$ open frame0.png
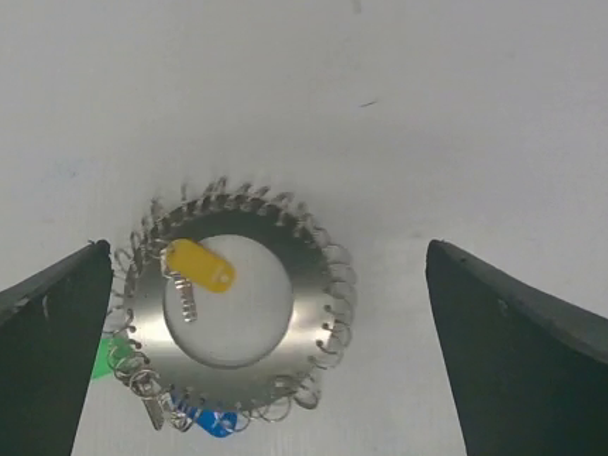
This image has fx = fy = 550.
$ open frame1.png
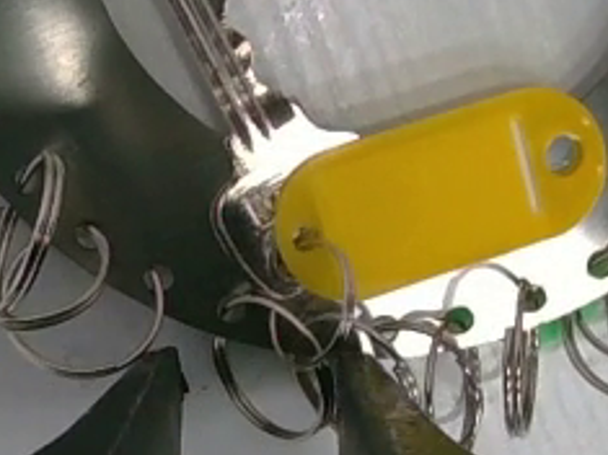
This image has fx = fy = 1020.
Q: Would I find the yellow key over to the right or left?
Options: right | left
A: right
